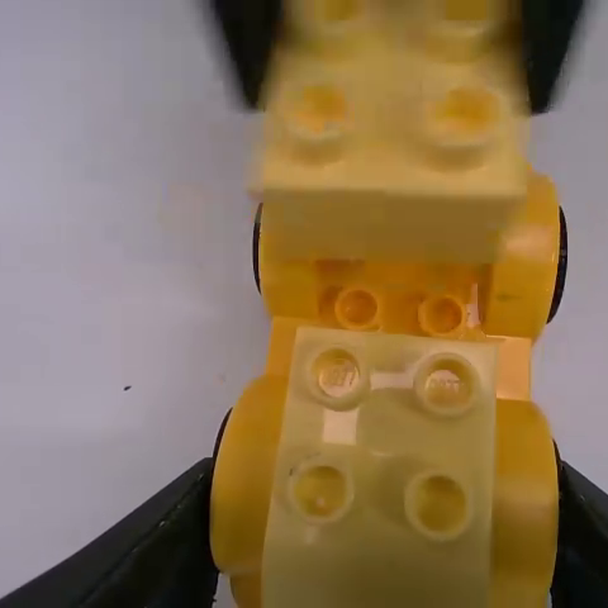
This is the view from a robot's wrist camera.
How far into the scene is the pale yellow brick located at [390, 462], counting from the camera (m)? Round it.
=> 0.07
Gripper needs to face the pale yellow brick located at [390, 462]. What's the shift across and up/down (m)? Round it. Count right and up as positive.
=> +0.00, +0.02
